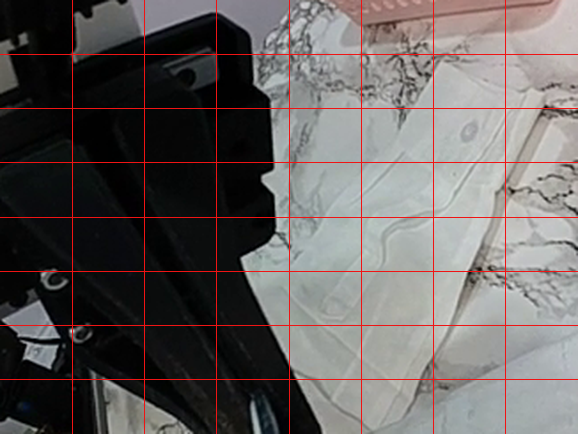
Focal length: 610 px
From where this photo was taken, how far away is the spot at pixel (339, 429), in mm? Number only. 289
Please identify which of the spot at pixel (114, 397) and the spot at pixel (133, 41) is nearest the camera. spot at pixel (133, 41)
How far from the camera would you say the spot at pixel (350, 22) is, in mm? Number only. 504
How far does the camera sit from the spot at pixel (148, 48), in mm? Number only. 144
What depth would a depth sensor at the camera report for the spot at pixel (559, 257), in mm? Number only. 248
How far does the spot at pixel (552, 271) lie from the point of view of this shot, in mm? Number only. 248
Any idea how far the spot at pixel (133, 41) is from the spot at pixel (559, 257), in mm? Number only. 198
